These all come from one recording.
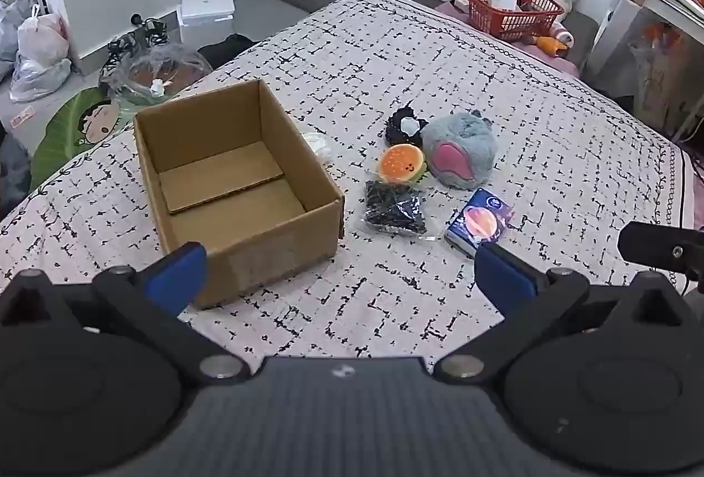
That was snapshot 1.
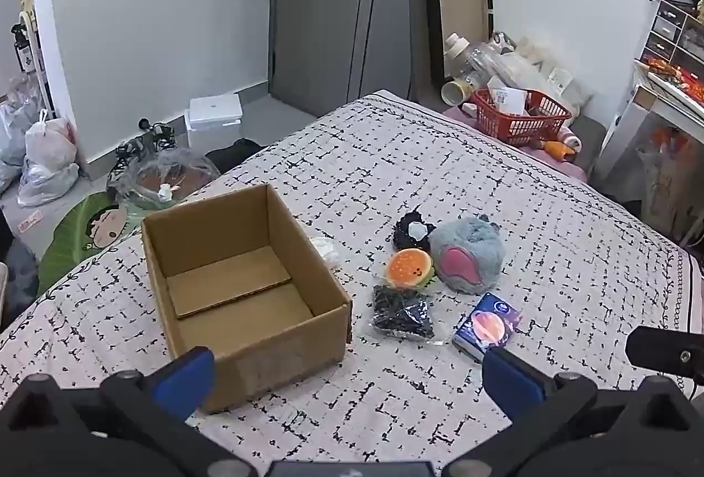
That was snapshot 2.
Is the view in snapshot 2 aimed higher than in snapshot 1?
Yes.
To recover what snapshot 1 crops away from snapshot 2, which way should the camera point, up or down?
Up.
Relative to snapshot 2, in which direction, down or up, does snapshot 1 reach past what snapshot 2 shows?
Down.
